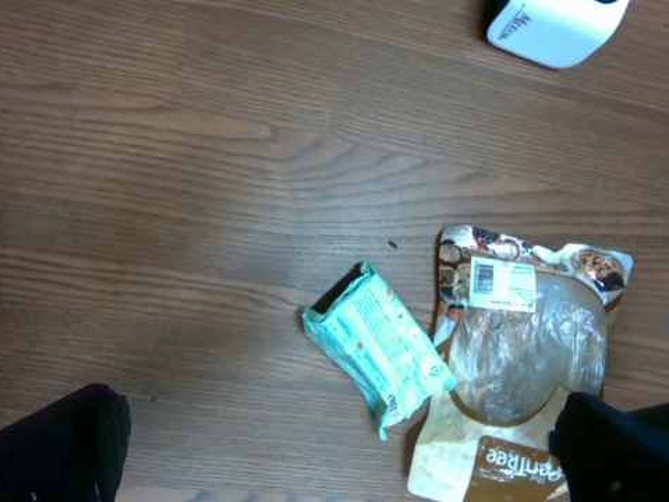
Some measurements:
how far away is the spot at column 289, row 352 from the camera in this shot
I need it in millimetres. It's about 356 millimetres away.
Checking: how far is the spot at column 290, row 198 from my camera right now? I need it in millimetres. 358 millimetres or so.
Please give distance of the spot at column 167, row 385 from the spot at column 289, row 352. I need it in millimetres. Best guess: 93 millimetres.
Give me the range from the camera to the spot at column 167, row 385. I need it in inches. That's 13.4 inches.
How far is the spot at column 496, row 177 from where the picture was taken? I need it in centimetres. It's about 39.2 centimetres away.
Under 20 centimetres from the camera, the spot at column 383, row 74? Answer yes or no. no
